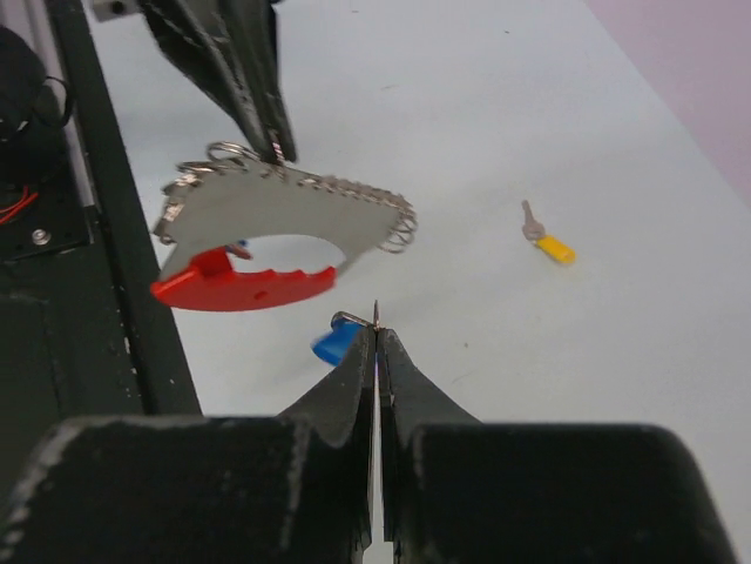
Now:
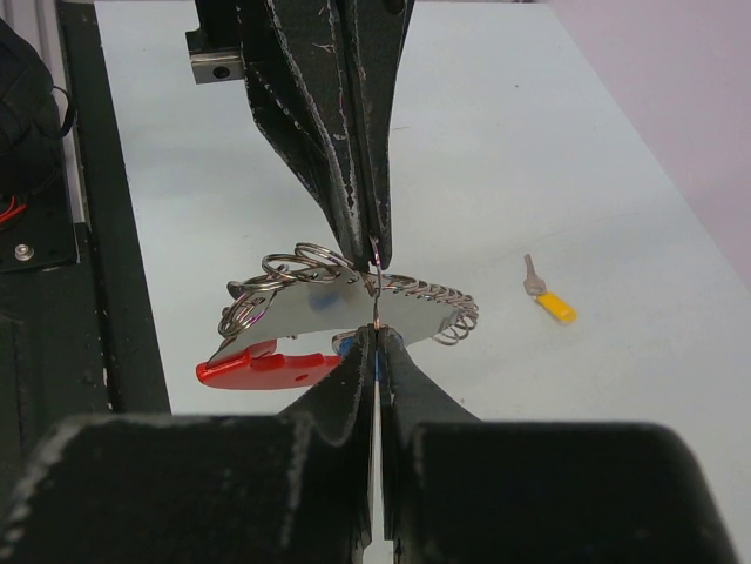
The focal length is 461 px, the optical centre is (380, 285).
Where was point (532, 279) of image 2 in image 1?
[530, 224]
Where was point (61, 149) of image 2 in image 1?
[64, 138]
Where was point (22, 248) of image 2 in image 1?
[39, 233]
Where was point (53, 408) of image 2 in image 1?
[83, 376]
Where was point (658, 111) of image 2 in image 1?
[657, 40]
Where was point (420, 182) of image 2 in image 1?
[412, 138]
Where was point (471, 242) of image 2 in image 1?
[466, 193]
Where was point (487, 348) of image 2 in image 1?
[487, 293]
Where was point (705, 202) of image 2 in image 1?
[710, 131]
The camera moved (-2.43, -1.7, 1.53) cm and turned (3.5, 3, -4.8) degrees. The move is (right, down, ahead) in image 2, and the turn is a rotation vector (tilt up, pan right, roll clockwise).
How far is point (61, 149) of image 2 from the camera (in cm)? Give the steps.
Same point in image 1: (64, 138)
Lens distortion: small
With the camera's turn undone = (64, 138) rotated by (-3.5, -3, 4.8) degrees = (47, 136)
Shift in x = 47 - 61 = -14 px
Pixels from centre = 47 - 380 = -333 px
Depth = (focal length * move right - pixels from centre * move ahead) / shift = (461 * (-2.43) - (-333) * 1.53) / (-14) = (-1120.23 - (-509.49)) / (-14) = -610.74 / (-14) = 43.6 cm
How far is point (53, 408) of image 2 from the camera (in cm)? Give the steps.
Same point in image 1: (83, 376)
Lens distortion: small
With the camera's turn undone = (83, 376) rotated by (-3.5, -3, 4.8) degrees = (35, 382)
Shift in y = 382 - 408 = -26 px
Pixels from centre = 382 - 285 = 97 px
Depth = (focal length * move down - pixels from centre * move ahead) / shift = (461 * (-1.7) - 97 * 1.53) / (-26) = (-783.7 - 148.41) / (-26) = -932.11 / (-26) = 35.9 cm
